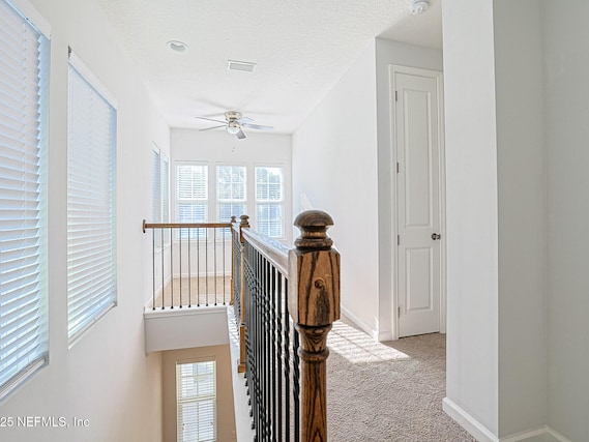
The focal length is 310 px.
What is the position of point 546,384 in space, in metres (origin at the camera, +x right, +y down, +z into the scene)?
(1.24, 0.80, 1.45)

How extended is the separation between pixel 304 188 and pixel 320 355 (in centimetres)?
466

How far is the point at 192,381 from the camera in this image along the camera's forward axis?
5101 millimetres

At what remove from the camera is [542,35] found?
1444 mm

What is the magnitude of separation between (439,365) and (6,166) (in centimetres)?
280

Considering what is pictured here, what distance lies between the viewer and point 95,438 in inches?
88.7

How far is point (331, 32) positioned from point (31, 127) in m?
2.31

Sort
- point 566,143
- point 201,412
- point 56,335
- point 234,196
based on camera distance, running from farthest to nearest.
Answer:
point 234,196
point 201,412
point 56,335
point 566,143

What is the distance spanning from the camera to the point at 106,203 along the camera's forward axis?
103 inches

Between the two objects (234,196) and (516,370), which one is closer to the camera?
(516,370)

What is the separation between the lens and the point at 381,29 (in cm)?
261

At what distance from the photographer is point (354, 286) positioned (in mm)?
3234

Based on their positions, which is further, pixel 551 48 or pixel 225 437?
pixel 225 437

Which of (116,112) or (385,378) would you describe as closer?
(385,378)

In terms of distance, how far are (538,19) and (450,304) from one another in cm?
153

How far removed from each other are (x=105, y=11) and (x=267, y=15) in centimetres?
126

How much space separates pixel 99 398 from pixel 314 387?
243 cm

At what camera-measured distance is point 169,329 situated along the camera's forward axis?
3.77 m

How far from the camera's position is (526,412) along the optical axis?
56.3 inches

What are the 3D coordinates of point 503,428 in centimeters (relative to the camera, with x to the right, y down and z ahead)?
(99, 98, 141)

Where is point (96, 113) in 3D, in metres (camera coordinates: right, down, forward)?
(-1.52, -0.83, 2.42)

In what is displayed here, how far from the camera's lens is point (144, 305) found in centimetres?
375

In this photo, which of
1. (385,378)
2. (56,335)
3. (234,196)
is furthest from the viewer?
(234,196)
